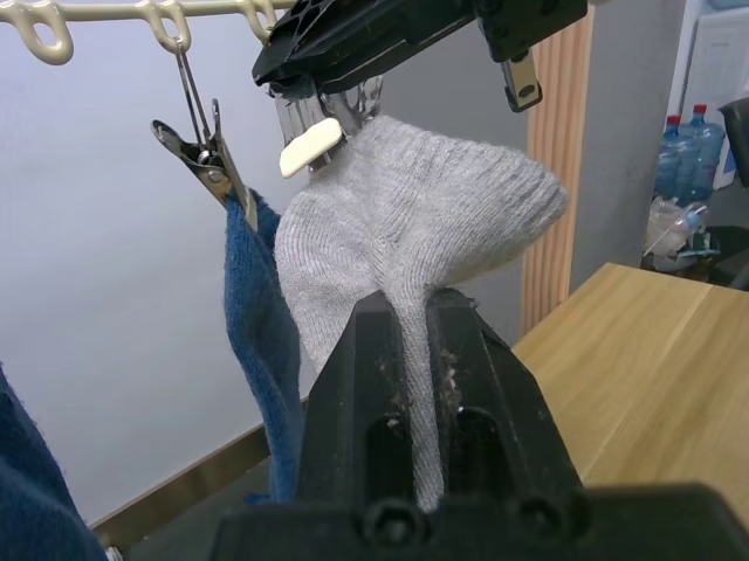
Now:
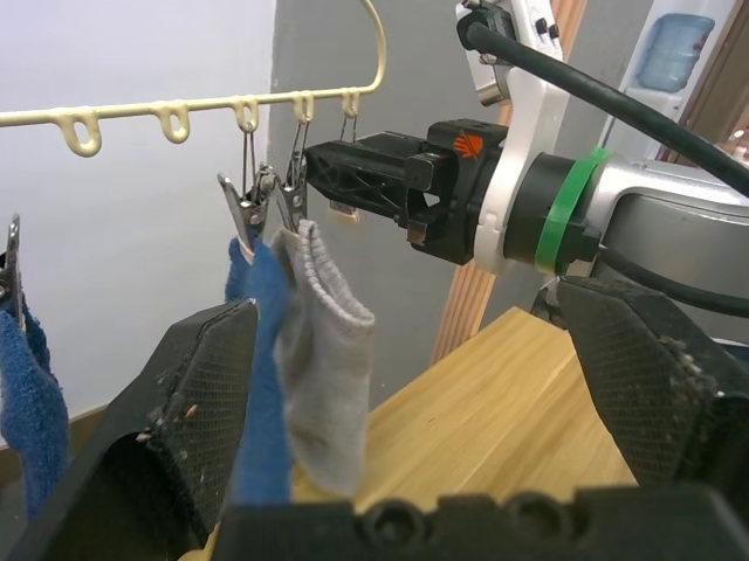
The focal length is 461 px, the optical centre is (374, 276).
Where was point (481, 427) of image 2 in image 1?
[590, 409]
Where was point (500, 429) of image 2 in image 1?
[616, 409]
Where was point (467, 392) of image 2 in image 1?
[564, 369]
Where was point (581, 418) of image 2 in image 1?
[731, 380]
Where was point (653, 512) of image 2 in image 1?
on the gripper
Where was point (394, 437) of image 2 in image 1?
hidden
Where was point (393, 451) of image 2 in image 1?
hidden
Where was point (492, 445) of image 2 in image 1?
[609, 431]
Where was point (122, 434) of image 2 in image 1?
on the gripper
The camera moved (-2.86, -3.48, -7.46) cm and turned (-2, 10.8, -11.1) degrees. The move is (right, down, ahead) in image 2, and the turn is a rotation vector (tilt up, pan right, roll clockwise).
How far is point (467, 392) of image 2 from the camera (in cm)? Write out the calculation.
In image 1: (564, 369)
Lens distortion: small
Corrected for the turn = (564, 369) rotated by (2, -10.8, 11.1) degrees = (450, 373)
Disparity in y = 373 - 392 = -19 px
Pixels from centre = 373 - 276 = 97 px
Depth = (focal length · move down - pixels from centre · move ahead) / disparity = (461 · (-3.48) - 97 · (-7.46)) / (-19) = (-1604.28 - (-723.62)) / (-19) = -880.66 / (-19) = 46.4 cm
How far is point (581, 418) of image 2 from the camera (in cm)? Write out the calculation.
In image 1: (731, 380)
Lens distortion: small
Corrected for the turn = (731, 380) rotated by (2, -10.8, 11.1) degrees = (586, 404)
Disparity in y = 404 - 418 = -14 px
Pixels from centre = 404 - 276 = 128 px
Depth = (focal length · move down - pixels from centre · move ahead) / disparity = (461 · (-3.48) - 128 · (-7.46)) / (-14) = (-1604.28 - (-954.88)) / (-14) = -649.4 / (-14) = 46.4 cm
